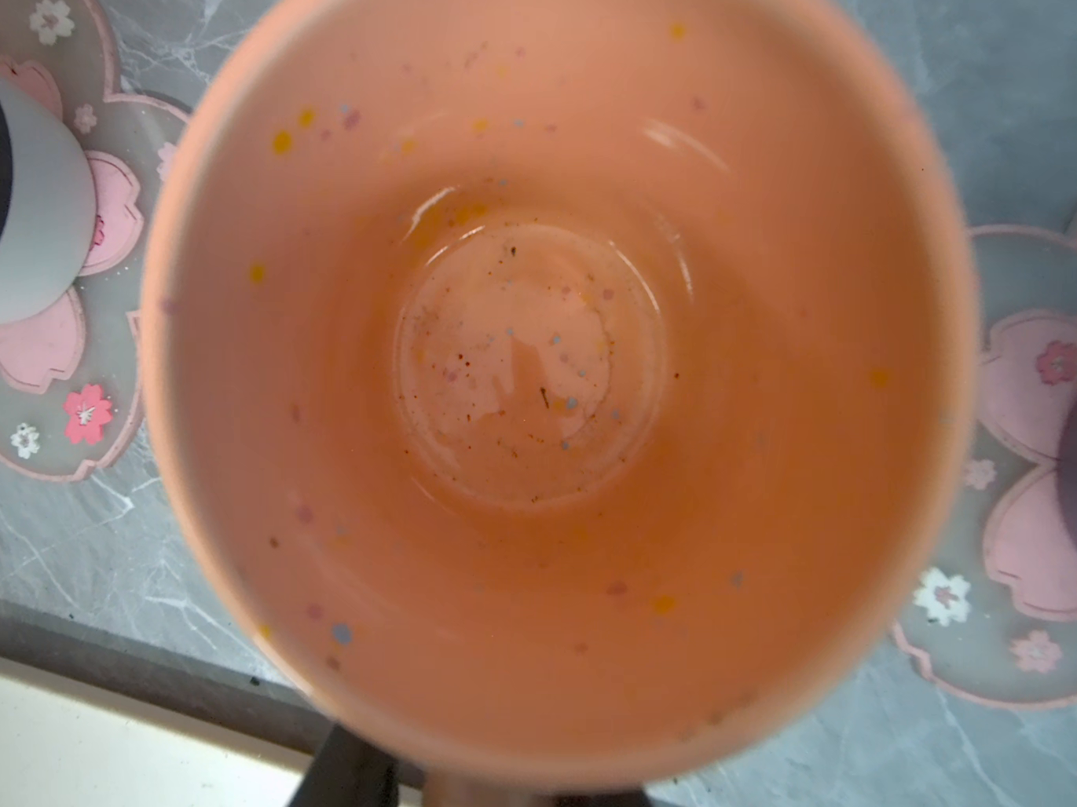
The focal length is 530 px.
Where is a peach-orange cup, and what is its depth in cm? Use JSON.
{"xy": [561, 293], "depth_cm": 12.7}
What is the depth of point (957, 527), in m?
0.142
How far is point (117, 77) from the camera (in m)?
0.170
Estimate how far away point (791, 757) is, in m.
0.148
